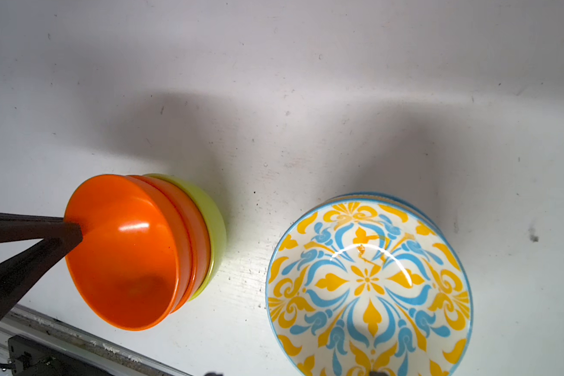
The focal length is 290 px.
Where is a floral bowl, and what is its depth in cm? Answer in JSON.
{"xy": [368, 294], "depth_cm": 21.7}
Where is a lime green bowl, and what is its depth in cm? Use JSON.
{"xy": [214, 217], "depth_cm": 26.8}
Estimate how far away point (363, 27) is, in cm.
22.8
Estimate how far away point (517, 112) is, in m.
0.208
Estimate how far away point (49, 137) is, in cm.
35.3
